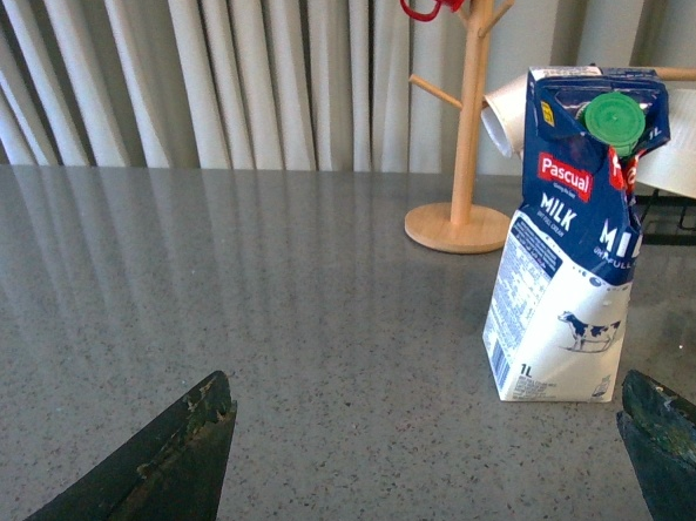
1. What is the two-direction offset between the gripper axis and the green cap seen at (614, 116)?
0.109 meters to the right, 0.024 meters up
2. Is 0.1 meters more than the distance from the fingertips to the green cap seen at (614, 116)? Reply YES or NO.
NO
